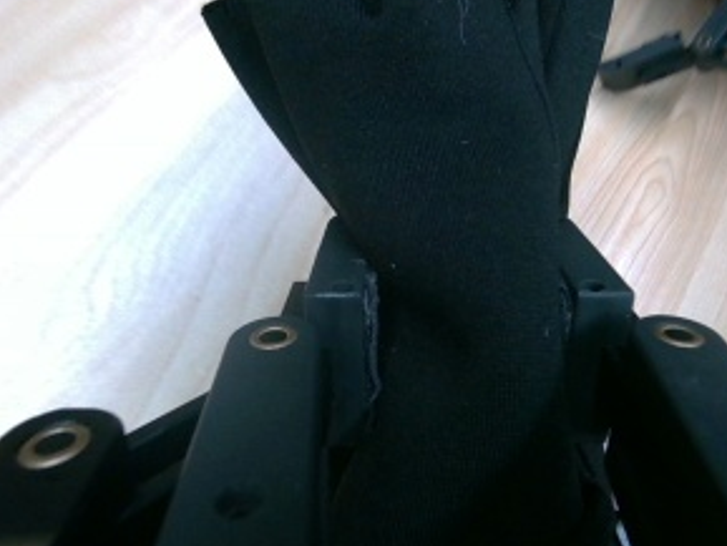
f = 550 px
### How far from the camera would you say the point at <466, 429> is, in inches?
I'd estimate 3.3 in.

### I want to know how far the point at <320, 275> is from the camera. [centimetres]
Its depth is about 8.8 cm.

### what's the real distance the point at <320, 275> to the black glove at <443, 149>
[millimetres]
About 28 mm, straight-line.

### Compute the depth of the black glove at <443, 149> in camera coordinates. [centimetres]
About 8.1 cm.

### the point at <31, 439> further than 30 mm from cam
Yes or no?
Yes

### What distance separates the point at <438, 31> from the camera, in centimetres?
Close to 7.7 cm.

